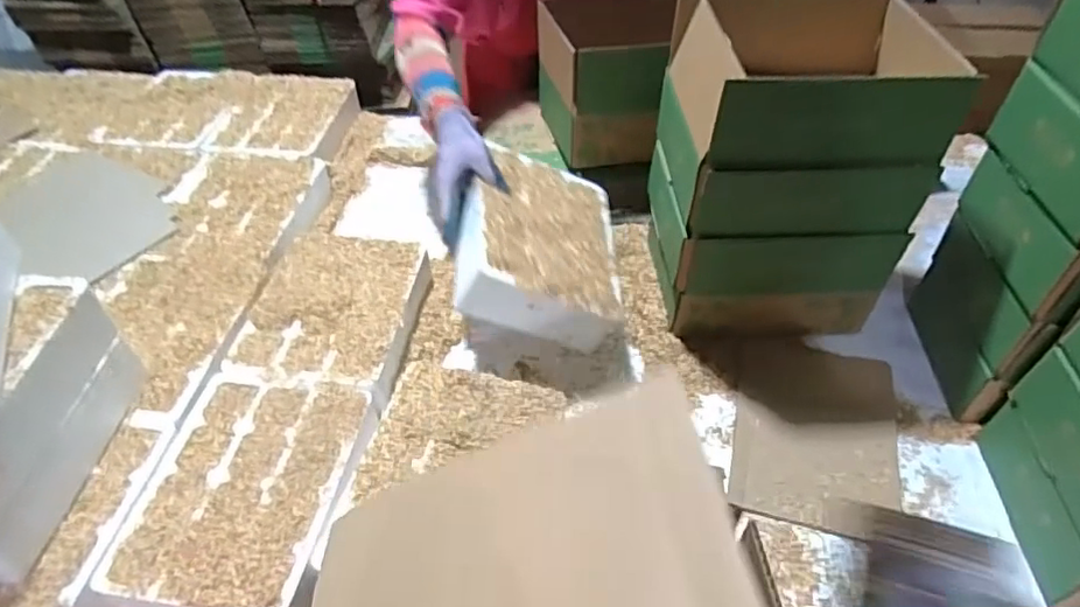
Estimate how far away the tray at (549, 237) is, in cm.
81.7
